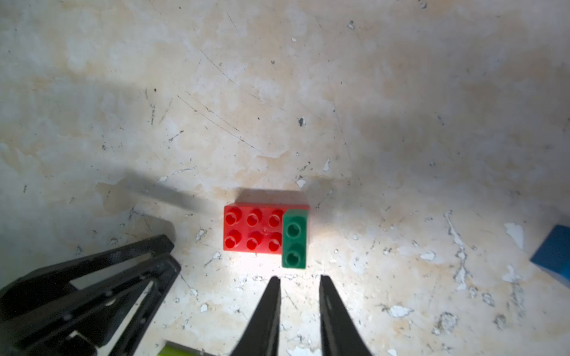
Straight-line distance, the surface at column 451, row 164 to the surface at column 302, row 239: 12 centimetres.
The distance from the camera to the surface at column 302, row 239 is 12 centimetres.
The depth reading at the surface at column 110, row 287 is 10 centimetres.
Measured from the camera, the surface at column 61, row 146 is 18 centimetres away.
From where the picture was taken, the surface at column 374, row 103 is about 15 centimetres away.
